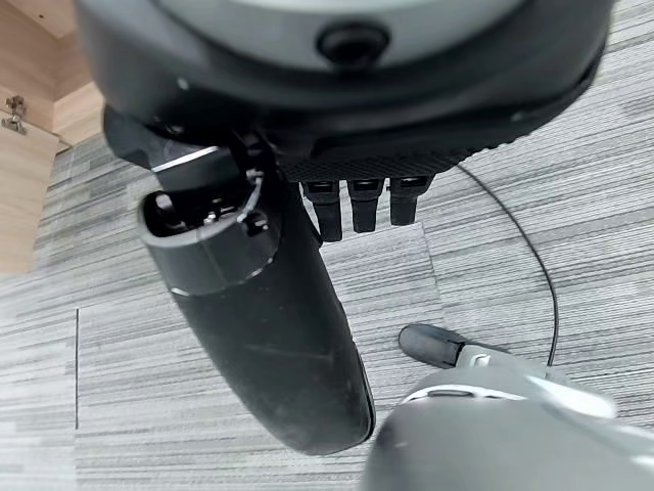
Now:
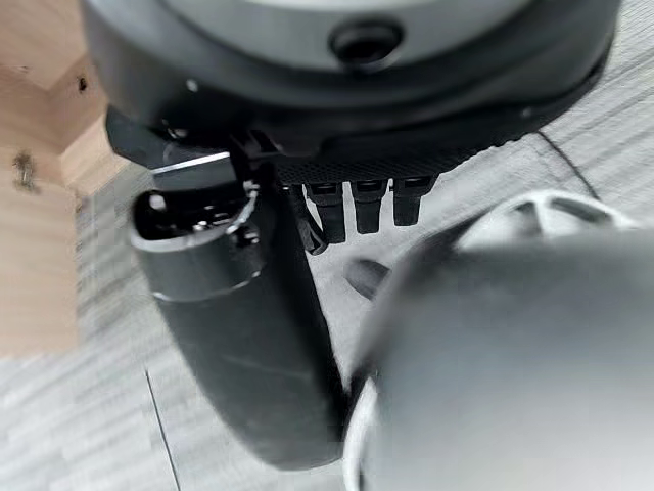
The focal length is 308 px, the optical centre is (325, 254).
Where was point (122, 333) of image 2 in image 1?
[67, 273]
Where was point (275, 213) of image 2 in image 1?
on the gripper
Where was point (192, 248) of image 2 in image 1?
moved
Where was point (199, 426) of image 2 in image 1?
[107, 369]
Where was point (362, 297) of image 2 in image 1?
hidden
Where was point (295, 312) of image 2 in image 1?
on the gripper
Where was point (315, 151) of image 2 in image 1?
on the gripper
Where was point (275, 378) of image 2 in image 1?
on the gripper
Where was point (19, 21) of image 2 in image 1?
out of view
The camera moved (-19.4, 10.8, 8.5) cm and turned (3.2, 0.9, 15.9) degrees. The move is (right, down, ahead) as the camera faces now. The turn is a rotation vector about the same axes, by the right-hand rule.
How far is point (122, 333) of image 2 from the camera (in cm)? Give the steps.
Match in image 1: (67, 273)
Lens distortion: small
Without the rotation = (67, 273) rotated by (-3.2, -0.9, -15.9) degrees = (74, 363)
Disparity in x = 74 - 122 = -48 px
Pixels from centre = 74 - 325 = -251 px
Depth = (focal length * move right - pixels from centre * move ahead) / disparity = (308 * (-19.4) - (-251) * 8.5) / (-48) = (-5975.2 - (-2133.5)) / (-48) = -3841.7 / (-48) = 80.0 cm
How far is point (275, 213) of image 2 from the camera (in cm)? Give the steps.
Match in image 1: it moves with the camera, so can't triangulate
Depth by eye ≈ 6.4 cm
